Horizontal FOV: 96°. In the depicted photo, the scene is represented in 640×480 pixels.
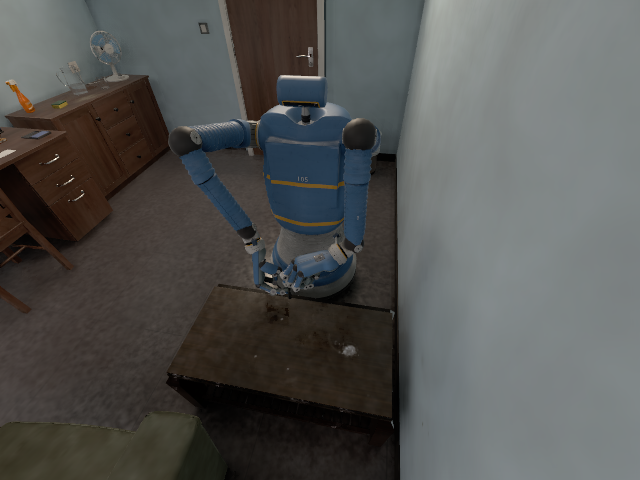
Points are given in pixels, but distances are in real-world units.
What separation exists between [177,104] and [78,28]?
0.96m

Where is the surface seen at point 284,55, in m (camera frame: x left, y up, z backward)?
(0.322, 1.674, -2.598)

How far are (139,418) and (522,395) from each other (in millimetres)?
1665

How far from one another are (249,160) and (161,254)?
1.53 m

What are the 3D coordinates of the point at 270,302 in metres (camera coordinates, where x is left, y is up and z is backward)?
(0.239, -0.302, -1.382)

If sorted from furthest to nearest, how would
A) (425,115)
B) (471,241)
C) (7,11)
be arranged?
(7,11), (425,115), (471,241)

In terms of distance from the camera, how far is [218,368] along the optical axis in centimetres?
115.8

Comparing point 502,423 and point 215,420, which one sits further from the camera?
point 215,420

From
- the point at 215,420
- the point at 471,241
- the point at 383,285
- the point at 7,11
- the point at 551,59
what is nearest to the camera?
the point at 551,59

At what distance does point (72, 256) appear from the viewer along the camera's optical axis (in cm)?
221.0

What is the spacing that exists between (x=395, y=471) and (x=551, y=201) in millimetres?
1315

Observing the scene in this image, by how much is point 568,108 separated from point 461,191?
1.395 feet

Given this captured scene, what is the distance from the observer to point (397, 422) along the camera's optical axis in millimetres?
1301

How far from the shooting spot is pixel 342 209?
4.983 feet

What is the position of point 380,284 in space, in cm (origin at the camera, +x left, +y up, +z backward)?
(-41.7, -30.7, -197.2)

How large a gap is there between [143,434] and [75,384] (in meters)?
1.14

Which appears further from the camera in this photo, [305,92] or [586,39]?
[305,92]

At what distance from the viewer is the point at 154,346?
1671 mm

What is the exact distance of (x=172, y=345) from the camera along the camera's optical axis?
1.67 m

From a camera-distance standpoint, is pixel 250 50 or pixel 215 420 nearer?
pixel 215 420

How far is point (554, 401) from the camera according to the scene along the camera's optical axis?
1.196ft

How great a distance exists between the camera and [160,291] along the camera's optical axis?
1.96 metres

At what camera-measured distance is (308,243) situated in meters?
1.65
